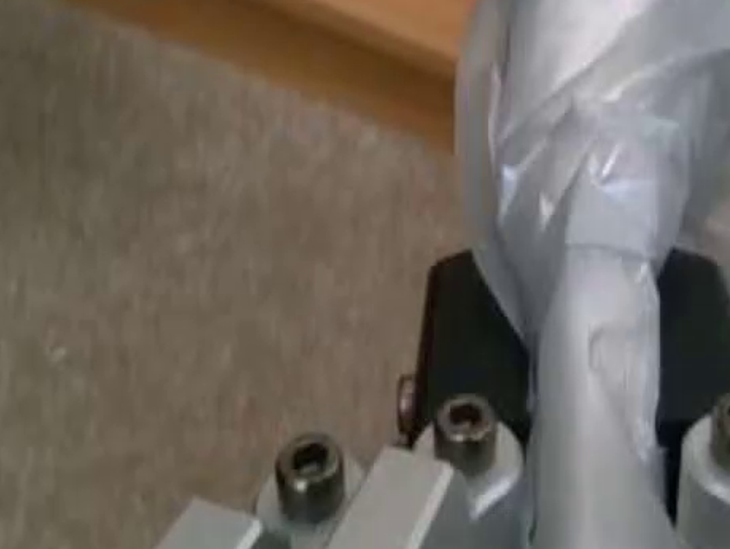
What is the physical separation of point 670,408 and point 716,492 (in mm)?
13

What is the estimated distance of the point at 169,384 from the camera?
0.391 meters

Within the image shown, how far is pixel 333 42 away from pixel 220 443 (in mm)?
179

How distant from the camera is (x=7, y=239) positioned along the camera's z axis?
1.324ft

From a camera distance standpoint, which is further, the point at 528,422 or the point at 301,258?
the point at 301,258

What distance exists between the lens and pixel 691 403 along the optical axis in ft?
0.326

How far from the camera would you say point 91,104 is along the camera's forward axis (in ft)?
1.460

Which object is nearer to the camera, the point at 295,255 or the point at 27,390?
the point at 27,390

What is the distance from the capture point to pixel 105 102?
1.471ft

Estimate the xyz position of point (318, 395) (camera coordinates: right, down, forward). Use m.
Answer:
(-0.021, 0.046, 0.405)

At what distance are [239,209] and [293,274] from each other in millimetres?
41

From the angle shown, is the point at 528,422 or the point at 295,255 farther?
the point at 295,255

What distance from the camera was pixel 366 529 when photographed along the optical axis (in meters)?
0.083

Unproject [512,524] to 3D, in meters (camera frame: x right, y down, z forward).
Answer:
(0.019, 0.024, 0.098)

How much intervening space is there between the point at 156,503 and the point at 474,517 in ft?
0.970

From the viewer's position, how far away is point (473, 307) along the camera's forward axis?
122 millimetres

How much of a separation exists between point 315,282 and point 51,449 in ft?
0.456

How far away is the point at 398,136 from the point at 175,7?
0.140 meters

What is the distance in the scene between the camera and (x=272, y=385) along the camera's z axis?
40.2 cm

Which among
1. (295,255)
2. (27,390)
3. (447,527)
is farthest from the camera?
(295,255)

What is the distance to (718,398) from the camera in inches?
3.88

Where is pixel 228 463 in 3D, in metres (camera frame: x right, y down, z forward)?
(-0.062, 0.066, 0.380)

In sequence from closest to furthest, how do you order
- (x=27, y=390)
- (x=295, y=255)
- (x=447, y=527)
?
1. (x=447, y=527)
2. (x=27, y=390)
3. (x=295, y=255)
